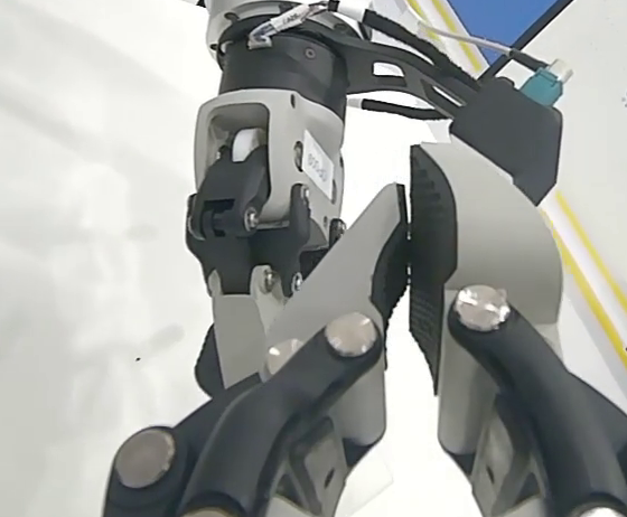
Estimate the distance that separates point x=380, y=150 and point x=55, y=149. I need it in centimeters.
Approx. 30.8 centimeters
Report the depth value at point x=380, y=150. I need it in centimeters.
Approx. 58.1 centimeters
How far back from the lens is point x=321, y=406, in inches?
Approx. 3.2 inches
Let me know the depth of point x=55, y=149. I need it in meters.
Approx. 0.379 meters
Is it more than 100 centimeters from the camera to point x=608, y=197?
Yes
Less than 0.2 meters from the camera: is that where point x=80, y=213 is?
No
